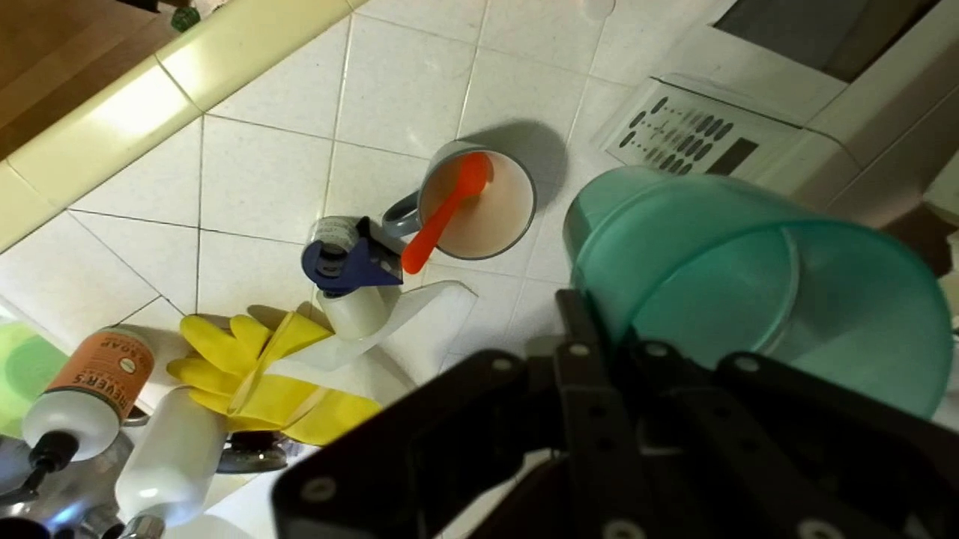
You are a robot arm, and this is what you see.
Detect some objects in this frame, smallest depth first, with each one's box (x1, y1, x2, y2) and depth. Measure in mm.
1. white microwave: [594, 0, 959, 214], 322 mm
2. white bottle: [22, 327, 154, 461], 472 mm
3. white bottle: [115, 388, 227, 539], 482 mm
4. white mug: [382, 141, 536, 260], 490 mm
5. orange plastic spoon: [401, 152, 490, 274], 497 mm
6. yellow rubber glove: [167, 312, 380, 445], 548 mm

